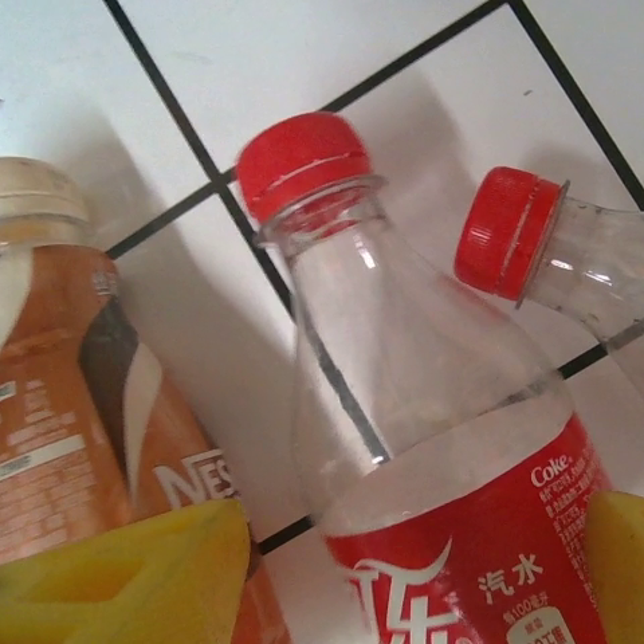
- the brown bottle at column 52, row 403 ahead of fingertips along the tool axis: 2.6 centimeters
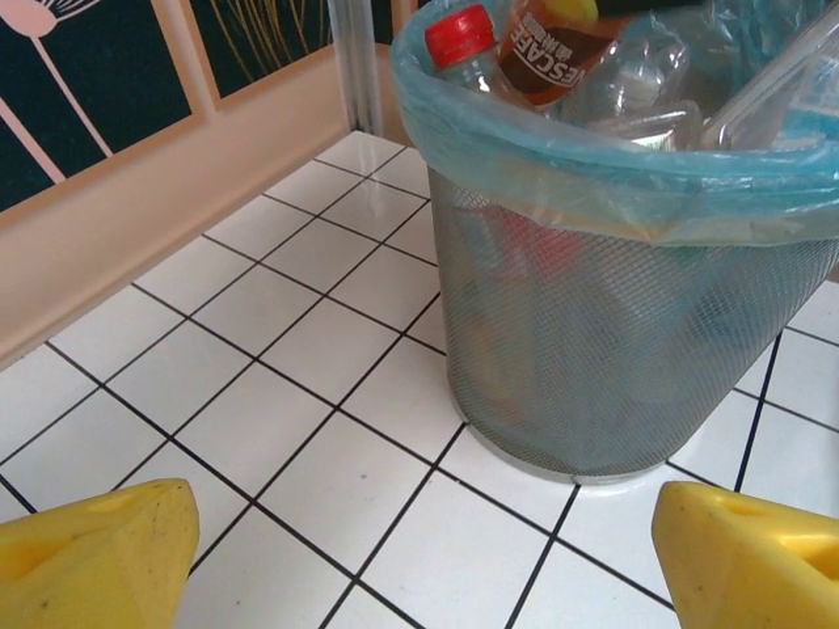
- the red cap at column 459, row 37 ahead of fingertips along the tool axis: 19.0 centimeters
